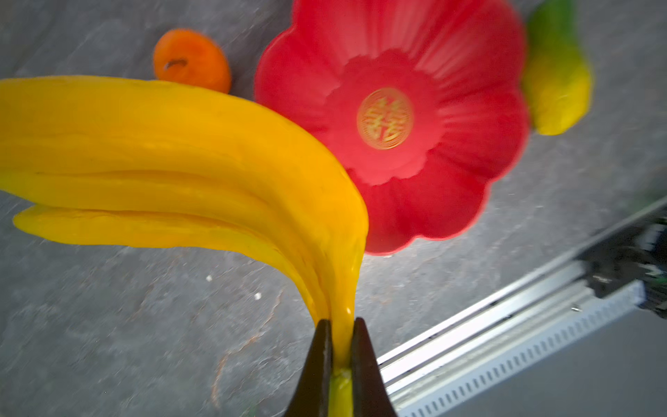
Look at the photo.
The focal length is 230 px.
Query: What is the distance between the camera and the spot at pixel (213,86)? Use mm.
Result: 213 millimetres
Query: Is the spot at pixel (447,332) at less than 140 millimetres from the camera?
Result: no
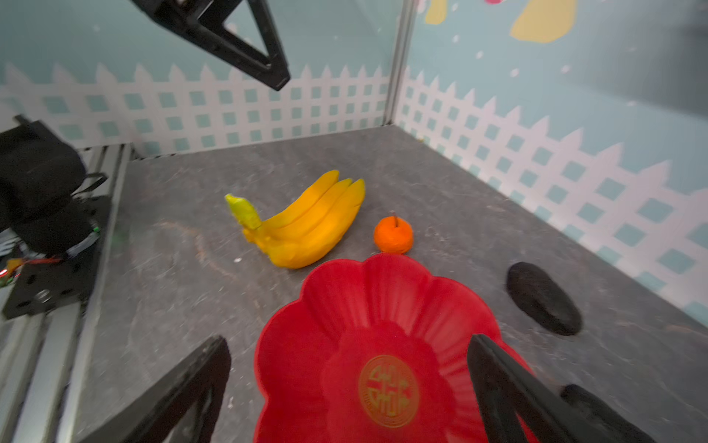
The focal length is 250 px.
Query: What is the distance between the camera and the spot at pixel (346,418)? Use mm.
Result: 234 millimetres
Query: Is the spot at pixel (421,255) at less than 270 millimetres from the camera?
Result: no
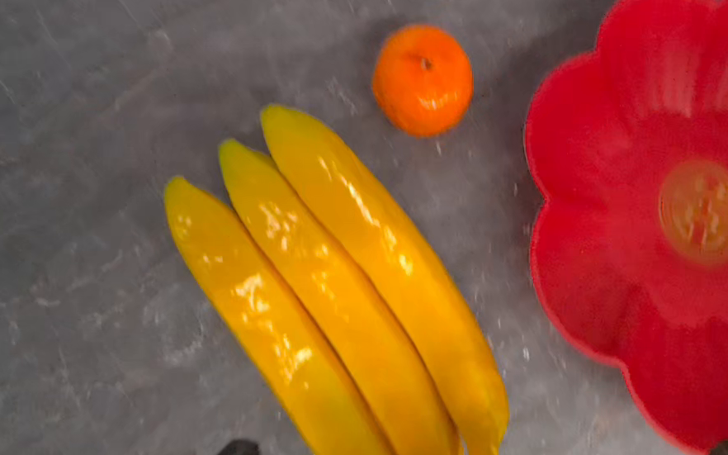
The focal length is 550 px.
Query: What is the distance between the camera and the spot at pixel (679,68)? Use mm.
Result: 321 millimetres
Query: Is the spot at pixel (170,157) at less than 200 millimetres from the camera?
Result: no
